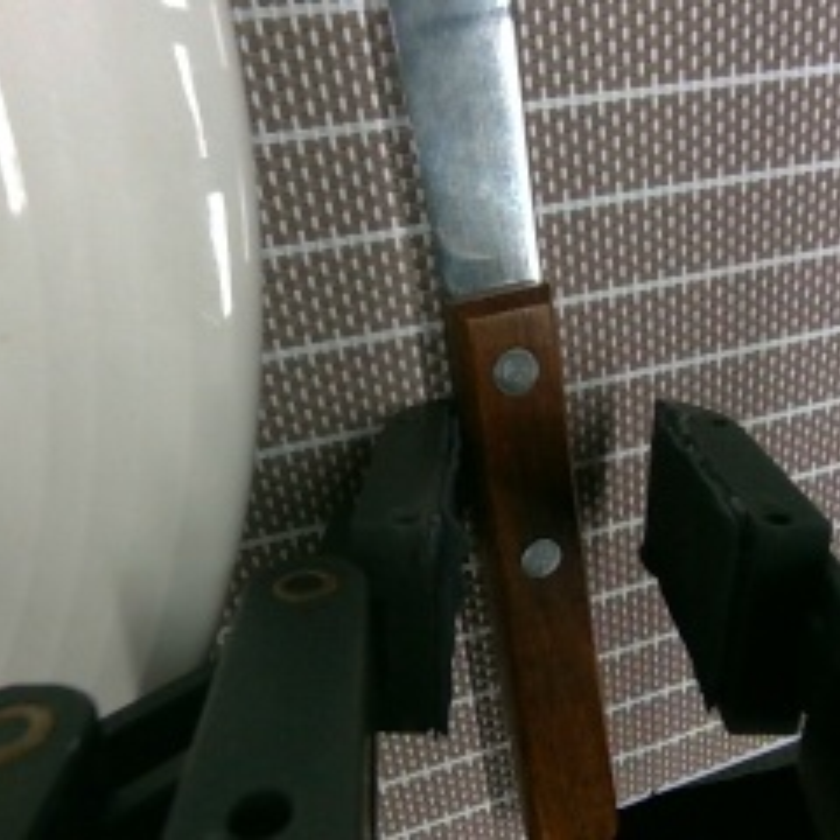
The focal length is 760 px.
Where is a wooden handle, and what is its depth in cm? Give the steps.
Pixel: (512, 421)
Edge pixels: (487, 574), (581, 560)
Size in pixels = sqrt((581 - 487)^2 + (574 - 560)^2) = 95 px
Actual size ≈ 1.1 cm
Distance from the camera = focal length * actual size / size in pixels = 760 * 1.1 / 95 = 8.8 cm
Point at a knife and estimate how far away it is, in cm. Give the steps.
Pixel: (491, 204)
Edge pixels: (462, 425), (566, 408)
Size in pixels = sqrt((566 - 462)^2 + (425 - 408)^2) = 105 px
Actual size ≈ 1.2 cm
Distance from the camera = focal length * actual size / size in pixels = 760 * 1.2 / 105 = 8.7 cm
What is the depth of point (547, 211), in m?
0.099
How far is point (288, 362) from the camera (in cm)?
9.7
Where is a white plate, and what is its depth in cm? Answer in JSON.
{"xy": [1, 232], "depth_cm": 5.5}
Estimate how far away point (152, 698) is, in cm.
6.0
